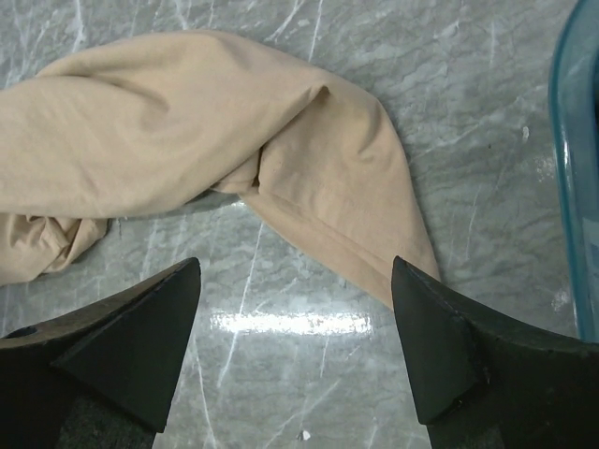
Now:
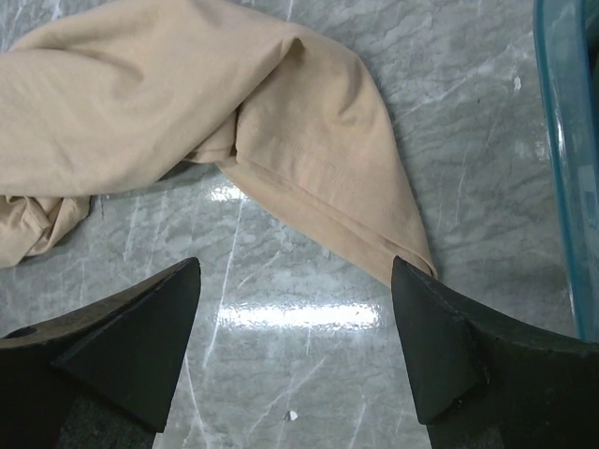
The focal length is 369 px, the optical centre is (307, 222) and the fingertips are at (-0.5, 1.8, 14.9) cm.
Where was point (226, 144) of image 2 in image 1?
[249, 177]
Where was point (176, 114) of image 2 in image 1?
[204, 148]
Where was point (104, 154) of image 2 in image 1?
[129, 180]
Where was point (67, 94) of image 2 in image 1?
[93, 120]
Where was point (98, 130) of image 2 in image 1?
[123, 157]
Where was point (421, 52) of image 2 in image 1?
[436, 98]
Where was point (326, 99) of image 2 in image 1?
[346, 139]
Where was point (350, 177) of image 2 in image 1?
[367, 211]
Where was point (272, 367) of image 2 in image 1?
[287, 388]
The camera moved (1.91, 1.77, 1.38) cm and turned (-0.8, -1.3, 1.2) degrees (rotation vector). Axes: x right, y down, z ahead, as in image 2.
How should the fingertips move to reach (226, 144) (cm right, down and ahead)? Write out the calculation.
Same point in image 1: (249, 177)
Lens distortion: small
Without the rotation = (249, 177) rotated by (0.8, 1.3, -1.2) degrees = (256, 173)
Shift in x = 256 - 226 = 30 px
Pixels from centre = 256 - 307 = -51 px
Depth = (focal length · move right - pixels from centre · move ahead) / shift = (369 · 1.91 - (-51) · 1.38) / 30 = (704.79 - (-70.38)) / 30 = 775.17 / 30 = 25.8 cm
Right of the camera = (x - centre x) · depth / focal length = (226 - 307) · 25.8 / 369 = -5.7 cm
Down from the camera = (y - centre y) · depth / focal length = (144 - 222) · 25.8 / 369 = -5.5 cm
From the fingertips = (right, down, depth) - fingertips = (-5.7, -5.5, 25.8) - (-0.5, 1.8, 14.9) = (-5.2, -7.3, 10.9) cm
Would closing now pinch that exact spot? no
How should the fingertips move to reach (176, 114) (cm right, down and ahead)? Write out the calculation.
Same point in image 1: (204, 148)
Lens distortion: small
Without the rotation = (204, 148) rotated by (0.8, 1.3, -1.2) degrees = (211, 145)
Shift in x = 211 - 176 = 35 px
Pixels from centre = 211 - 307 = -96 px
Depth = (focal length · move right - pixels from centre · move ahead) / shift = (369 · 1.91 - (-96) · 1.38) / 35 = (704.79 - (-132.48)) / 35 = 837.27 / 35 = 23.9 cm
Right of the camera = (x - centre x) · depth / focal length = (176 - 307) · 23.9 / 369 = -8.5 cm
Down from the camera = (y - centre y) · depth / focal length = (114 - 222) · 23.9 / 369 = -7.0 cm
From the fingertips = (right, down, depth) - fingertips = (-8.5, -7.0, 23.9) - (-0.5, 1.8, 14.9) = (-8.0, -8.8, 9.0) cm
Would closing now pinch that exact spot? no
